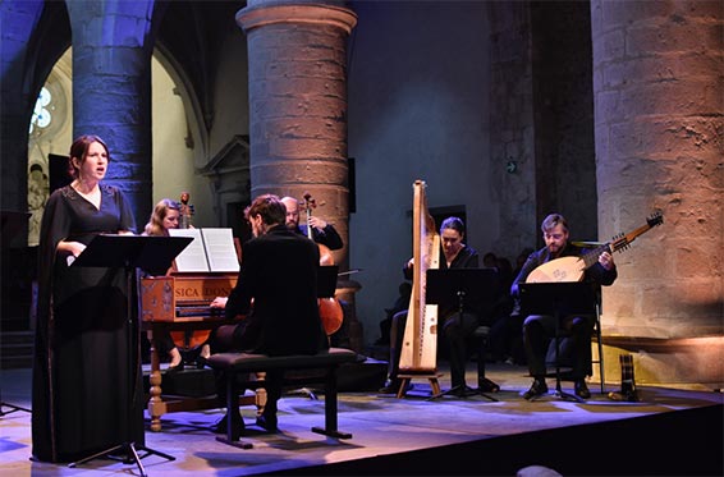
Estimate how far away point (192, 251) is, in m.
6.961
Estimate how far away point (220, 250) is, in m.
7.145
